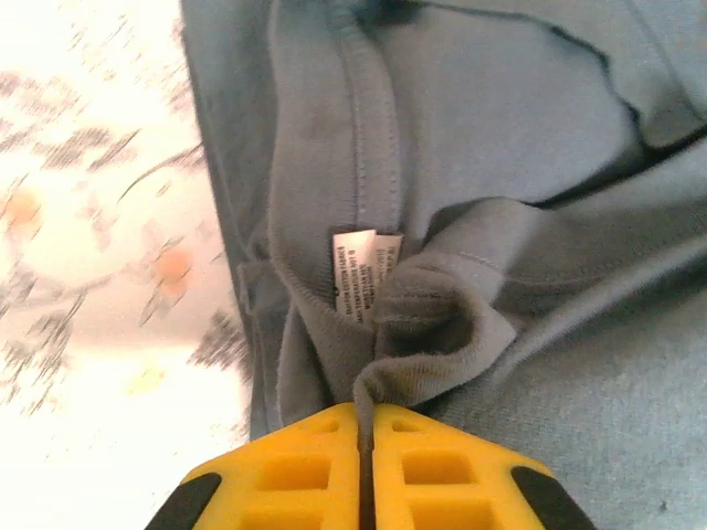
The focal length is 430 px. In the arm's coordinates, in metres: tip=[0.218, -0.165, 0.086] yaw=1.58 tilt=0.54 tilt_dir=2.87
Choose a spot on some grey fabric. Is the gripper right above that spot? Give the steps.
Grey fabric: pixel (541, 328)
Spot straight below the gripper: (349, 394)
Offset right in the image: about 0.059 m
Offset up in the image: about 0.016 m
Image right, in the arm's axes = (cos(yaw), sin(yaw)) = (cos(1.58), sin(1.58)) = (-0.009, 1.000)
Image up, in the arm's axes = (-sin(yaw), cos(yaw)) = (-1.000, -0.009)
Move = offset right * image right + offset up * image up = 0.059 * (-0.009, 1.000) + 0.016 * (-1.000, -0.009) = (-0.017, 0.059) m
Target = tip + move = (0.218, -0.165) + (-0.017, 0.059) = (0.201, -0.106) m
Distance to move = sqrt((-0.017)^2 + 0.059^2) = 0.061 m
Lined up (within 0.02 m)? 0.061 >= 0.02, so no
